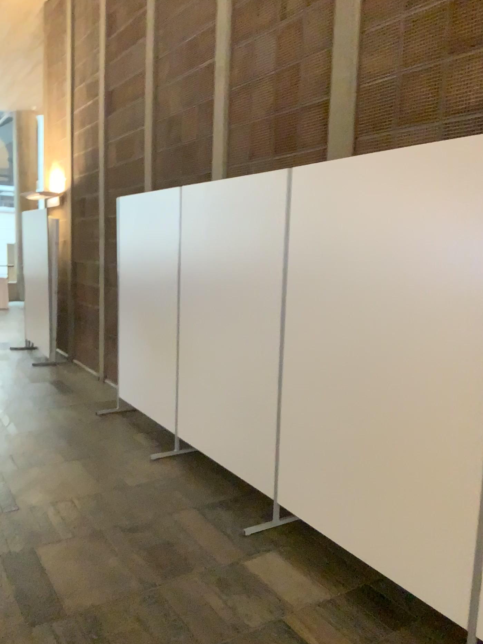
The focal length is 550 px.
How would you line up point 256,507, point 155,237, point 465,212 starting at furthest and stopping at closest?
point 155,237 → point 256,507 → point 465,212

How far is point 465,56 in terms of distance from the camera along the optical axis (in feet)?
7.34

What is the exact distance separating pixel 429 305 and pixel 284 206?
3.41 feet

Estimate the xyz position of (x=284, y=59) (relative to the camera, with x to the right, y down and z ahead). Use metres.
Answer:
(0.25, -1.53, 3.23)

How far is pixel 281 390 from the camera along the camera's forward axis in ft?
9.72

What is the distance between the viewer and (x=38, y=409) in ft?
16.4

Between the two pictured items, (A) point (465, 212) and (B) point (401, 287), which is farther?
(B) point (401, 287)

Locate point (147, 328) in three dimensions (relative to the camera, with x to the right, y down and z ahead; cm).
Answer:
(-76, 5, 447)

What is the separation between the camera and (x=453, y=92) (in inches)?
90.2

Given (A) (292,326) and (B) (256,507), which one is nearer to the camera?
(A) (292,326)

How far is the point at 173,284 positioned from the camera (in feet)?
13.1

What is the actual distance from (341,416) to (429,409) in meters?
0.52

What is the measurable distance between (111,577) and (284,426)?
3.63ft

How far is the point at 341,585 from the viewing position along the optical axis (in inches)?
98.9

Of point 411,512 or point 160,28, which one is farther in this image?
point 160,28

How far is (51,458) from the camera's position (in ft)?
12.8

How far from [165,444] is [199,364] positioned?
82 centimetres

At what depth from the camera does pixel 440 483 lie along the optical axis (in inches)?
83.2

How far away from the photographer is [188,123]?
14.1 ft

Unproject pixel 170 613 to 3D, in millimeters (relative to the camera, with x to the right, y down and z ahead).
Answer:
(-293, 1204, 2294)

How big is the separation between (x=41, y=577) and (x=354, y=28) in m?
2.99

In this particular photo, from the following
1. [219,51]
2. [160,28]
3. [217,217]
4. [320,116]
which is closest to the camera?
[320,116]

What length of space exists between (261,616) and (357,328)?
1276 mm
